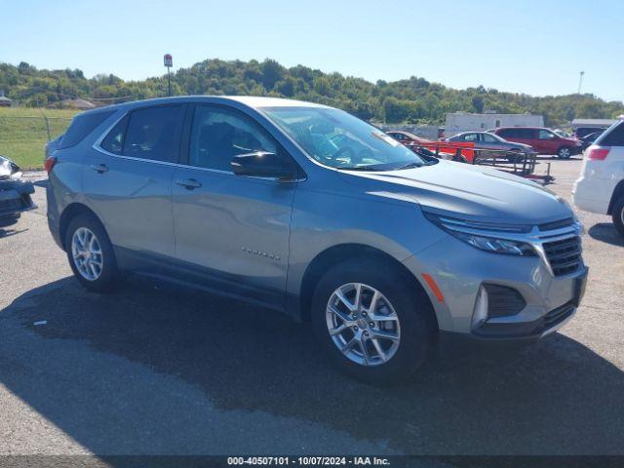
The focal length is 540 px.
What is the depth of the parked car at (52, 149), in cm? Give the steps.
Opposite edges: (62, 134), (44, 157)
True size ~ 31.2 cm
Apparent size = sqrt((62 - 44)**2 + (157 - 134)**2) = 29 px
Distance = focal length * true size / apparent size = 540 * 31.2 / 29 = 581.0 cm
